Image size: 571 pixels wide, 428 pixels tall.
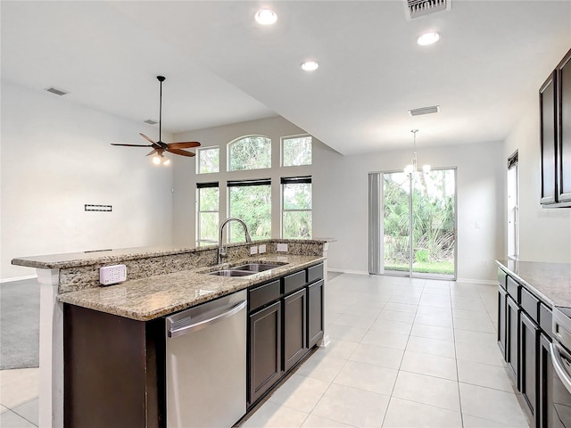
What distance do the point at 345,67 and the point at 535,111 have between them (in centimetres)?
257

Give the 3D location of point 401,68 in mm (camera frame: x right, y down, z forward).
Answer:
(1094, -1371, 2916)

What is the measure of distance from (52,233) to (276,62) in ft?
19.6

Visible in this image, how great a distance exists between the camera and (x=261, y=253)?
3312 mm

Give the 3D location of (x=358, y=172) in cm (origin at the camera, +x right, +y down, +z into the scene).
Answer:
(163, -93, 694)

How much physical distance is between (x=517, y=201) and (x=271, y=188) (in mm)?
4951

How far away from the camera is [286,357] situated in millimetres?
2375

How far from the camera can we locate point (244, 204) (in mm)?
8195

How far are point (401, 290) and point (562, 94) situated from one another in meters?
4.06

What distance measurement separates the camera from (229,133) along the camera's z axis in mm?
8273

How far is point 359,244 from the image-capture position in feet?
22.6

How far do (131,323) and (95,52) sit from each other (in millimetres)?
4590

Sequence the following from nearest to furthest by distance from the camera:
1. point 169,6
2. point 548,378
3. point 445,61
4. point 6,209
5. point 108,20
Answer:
point 548,378, point 169,6, point 445,61, point 108,20, point 6,209

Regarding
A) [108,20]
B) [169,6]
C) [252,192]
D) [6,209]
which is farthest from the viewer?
[252,192]

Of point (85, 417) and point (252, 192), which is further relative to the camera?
point (252, 192)

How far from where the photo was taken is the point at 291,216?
25.2 ft

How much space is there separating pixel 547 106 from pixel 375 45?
134cm

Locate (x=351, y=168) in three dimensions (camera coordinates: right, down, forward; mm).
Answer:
(1498, -1036, 6992)

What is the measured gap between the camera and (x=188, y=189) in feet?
29.0

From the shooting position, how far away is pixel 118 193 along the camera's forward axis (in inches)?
294

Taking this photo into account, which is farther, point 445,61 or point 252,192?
point 252,192

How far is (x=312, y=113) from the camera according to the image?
13.7 ft

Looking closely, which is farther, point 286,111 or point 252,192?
point 252,192
